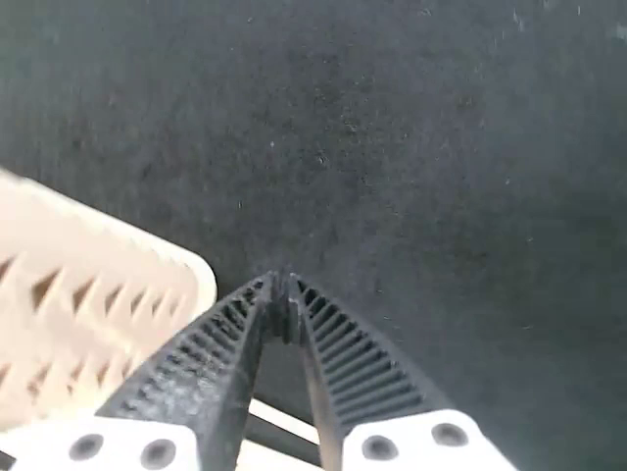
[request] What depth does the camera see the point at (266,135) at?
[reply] Maybe 23.5 cm.
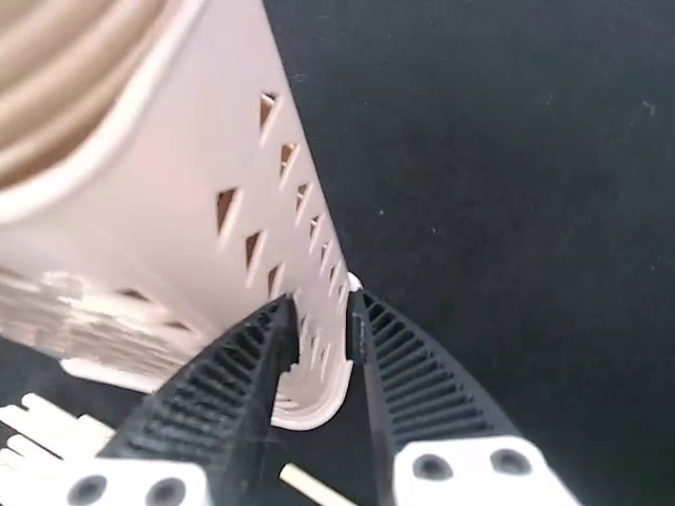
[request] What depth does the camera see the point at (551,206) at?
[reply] Maybe 21.9 cm.
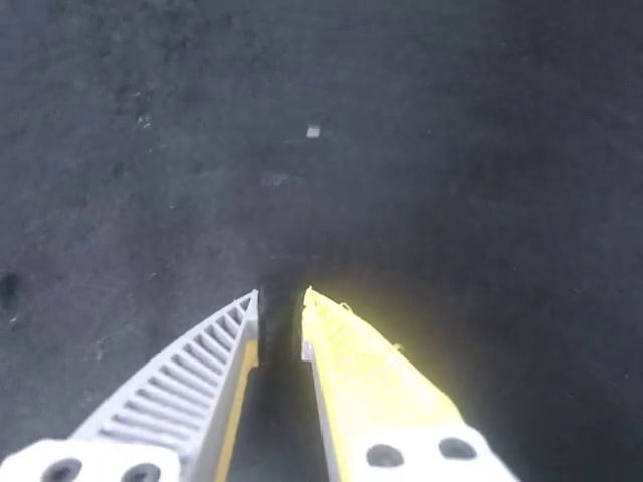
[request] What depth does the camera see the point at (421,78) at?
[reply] Maybe 14.0 cm.
